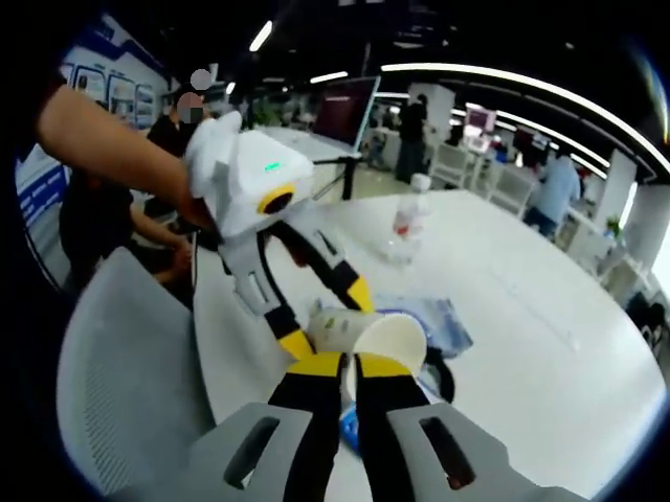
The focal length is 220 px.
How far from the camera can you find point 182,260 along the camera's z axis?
0.61 meters

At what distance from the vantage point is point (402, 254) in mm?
420

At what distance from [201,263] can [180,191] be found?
27.7cm

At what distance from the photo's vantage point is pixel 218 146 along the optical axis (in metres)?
0.10

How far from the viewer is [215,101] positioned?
309.6cm

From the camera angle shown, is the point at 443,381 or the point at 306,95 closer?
the point at 443,381

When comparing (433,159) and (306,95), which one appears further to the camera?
(306,95)

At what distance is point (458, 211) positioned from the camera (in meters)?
0.72

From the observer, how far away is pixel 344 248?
465 mm

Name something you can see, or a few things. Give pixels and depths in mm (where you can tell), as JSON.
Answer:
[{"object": "grey mesh chair", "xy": [126, 366]}, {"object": "cup", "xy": [382, 340], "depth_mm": 132}, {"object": "plastic water bottle", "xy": [406, 225]}]

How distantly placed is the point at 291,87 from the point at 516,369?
6.13 metres

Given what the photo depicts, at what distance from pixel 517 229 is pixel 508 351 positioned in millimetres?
650

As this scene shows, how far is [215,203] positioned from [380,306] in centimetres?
27.6

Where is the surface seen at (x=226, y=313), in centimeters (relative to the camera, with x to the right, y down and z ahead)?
(-18.1, 9.0, 29.6)

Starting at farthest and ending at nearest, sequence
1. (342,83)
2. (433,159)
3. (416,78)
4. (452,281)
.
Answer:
(416,78) → (433,159) → (342,83) → (452,281)

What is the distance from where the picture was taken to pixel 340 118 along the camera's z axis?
2.010 feet

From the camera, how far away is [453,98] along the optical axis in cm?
402.2

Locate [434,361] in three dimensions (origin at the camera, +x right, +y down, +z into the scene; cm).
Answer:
(11.7, 14.0, 24.9)
